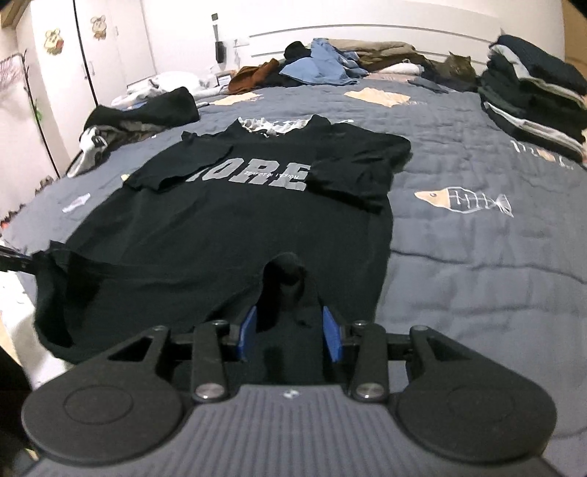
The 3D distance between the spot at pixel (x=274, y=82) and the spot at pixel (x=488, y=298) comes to 117.3 cm.
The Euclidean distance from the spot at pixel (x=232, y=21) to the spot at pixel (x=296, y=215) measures 210.4 cm.
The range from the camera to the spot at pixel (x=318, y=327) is 18.6 cm.
